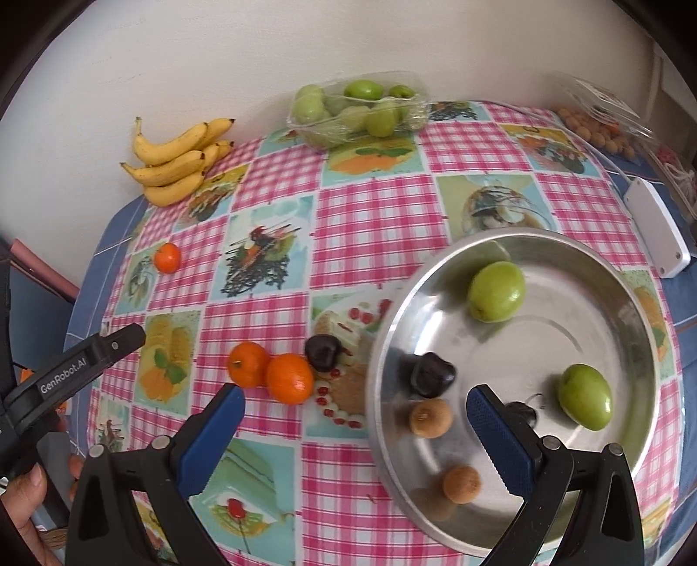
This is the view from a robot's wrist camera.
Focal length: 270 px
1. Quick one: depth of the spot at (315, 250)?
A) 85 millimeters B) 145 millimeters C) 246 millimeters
C) 246 millimeters
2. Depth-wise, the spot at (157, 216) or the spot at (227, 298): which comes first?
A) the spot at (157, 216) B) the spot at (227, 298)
B) the spot at (227, 298)
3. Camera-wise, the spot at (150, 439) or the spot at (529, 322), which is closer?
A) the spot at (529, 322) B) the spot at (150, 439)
A) the spot at (529, 322)
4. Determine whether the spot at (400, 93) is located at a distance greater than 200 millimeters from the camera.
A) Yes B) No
A) Yes
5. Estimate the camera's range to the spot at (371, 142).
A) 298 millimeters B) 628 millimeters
A) 298 millimeters
